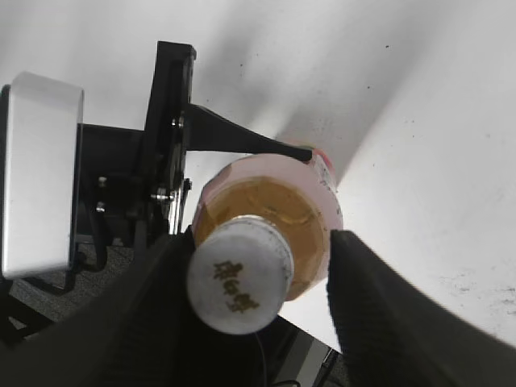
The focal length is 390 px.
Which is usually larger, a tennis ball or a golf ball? A tennis ball
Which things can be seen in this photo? A brown and white rounded object with a marked white end, black gripper parts, a white casing, and a pale surface.
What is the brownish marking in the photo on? The round white end
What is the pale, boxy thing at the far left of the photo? A white casing
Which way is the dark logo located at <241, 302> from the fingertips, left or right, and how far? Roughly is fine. Left: 4 millimeters.
